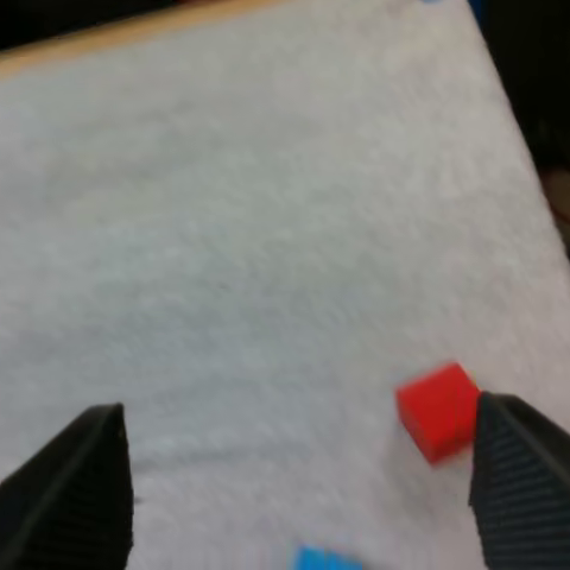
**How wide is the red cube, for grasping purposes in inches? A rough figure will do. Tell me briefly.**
Looks like 2 inches.

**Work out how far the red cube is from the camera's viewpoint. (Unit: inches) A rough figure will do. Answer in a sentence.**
It's about 16 inches away.

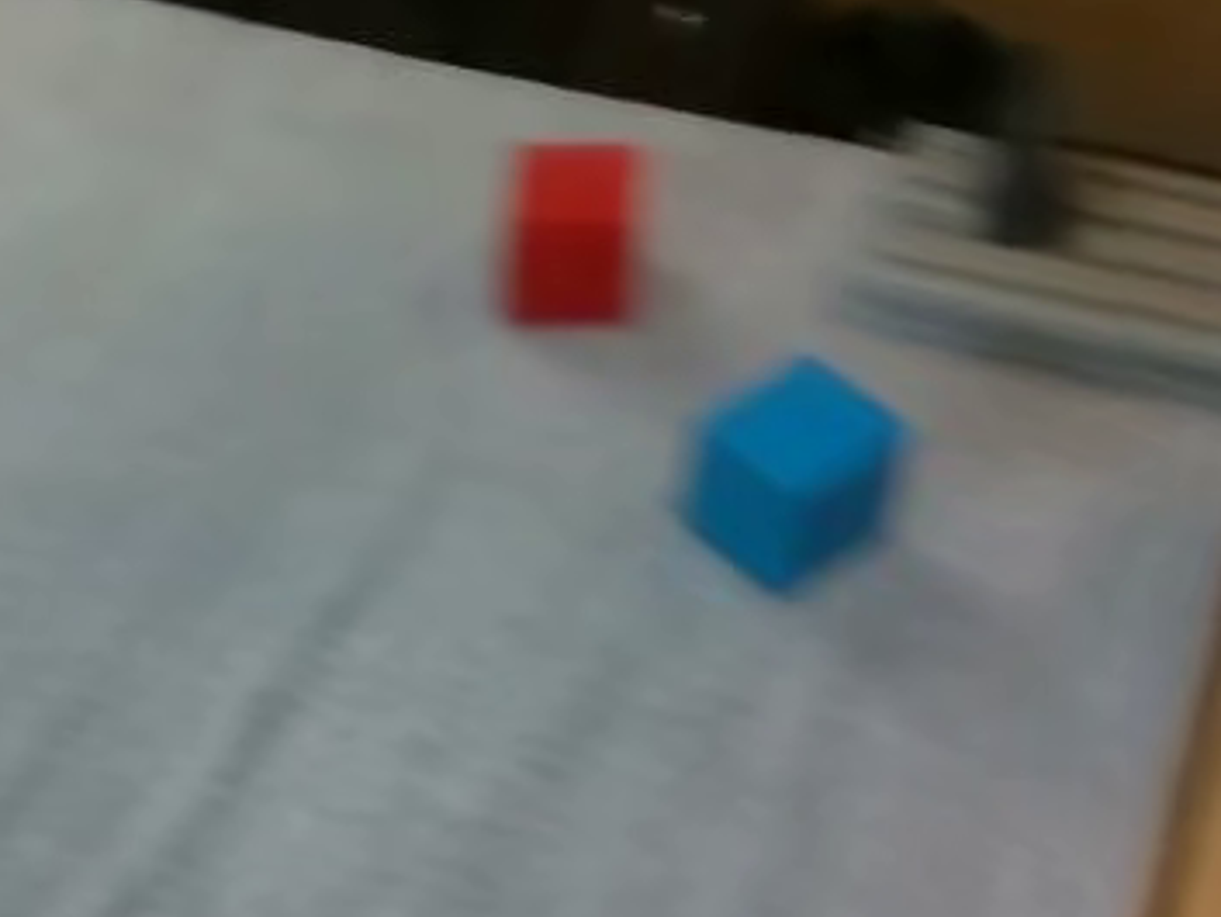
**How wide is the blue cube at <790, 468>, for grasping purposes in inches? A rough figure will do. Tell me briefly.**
Looks like 2 inches.

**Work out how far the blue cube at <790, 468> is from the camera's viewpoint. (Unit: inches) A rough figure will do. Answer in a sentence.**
It's about 19 inches away.

